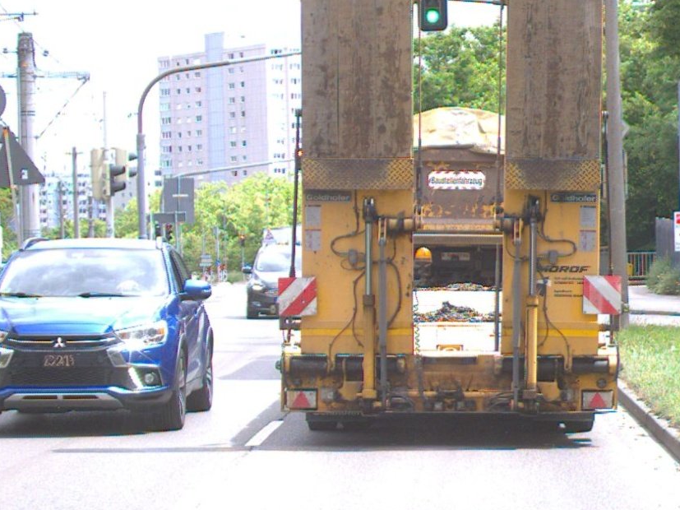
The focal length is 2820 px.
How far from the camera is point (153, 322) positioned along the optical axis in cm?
2322

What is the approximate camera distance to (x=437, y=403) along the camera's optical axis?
20703 mm

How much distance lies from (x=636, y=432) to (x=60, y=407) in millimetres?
4779

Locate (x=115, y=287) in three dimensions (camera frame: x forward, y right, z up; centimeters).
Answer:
(2571, -203, -29)

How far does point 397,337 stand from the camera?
2063 cm

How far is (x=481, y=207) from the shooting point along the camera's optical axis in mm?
31668

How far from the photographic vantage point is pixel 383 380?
20456mm

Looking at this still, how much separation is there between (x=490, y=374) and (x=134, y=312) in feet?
12.1

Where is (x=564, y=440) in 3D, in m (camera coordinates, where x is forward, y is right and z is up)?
(21.98, 1.76, -1.44)

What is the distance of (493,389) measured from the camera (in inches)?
815

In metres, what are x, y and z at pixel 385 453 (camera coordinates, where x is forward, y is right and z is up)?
(20.67, 0.33, -1.45)

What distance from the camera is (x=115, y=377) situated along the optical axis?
23.2 metres

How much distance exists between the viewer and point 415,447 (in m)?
21.0

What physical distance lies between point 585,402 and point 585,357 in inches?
13.4

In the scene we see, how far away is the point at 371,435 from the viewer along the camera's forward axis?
888 inches
